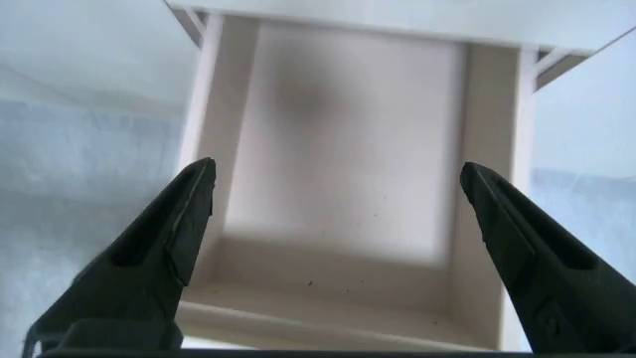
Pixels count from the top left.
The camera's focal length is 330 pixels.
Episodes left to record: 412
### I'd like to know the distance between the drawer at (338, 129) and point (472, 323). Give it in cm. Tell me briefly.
Approximately 29.7 centimetres.

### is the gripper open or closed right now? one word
Open

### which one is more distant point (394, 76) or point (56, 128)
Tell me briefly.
The farther one is point (56, 128).

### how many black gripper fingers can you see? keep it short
two fingers

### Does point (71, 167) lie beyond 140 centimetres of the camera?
No

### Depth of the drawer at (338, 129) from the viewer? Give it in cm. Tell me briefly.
47.4 centimetres, roughly.

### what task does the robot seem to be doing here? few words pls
opening or closing a drawer

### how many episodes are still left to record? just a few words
412 episodes

